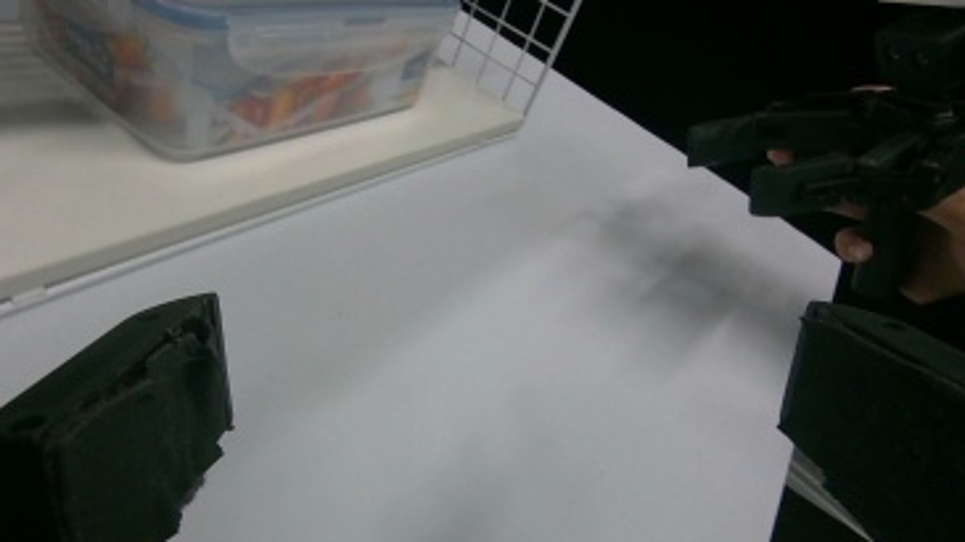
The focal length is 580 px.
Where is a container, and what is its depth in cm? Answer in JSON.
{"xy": [228, 67], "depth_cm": 22.7}
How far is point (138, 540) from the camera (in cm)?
6.5
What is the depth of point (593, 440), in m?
0.237
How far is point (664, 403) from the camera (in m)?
0.270
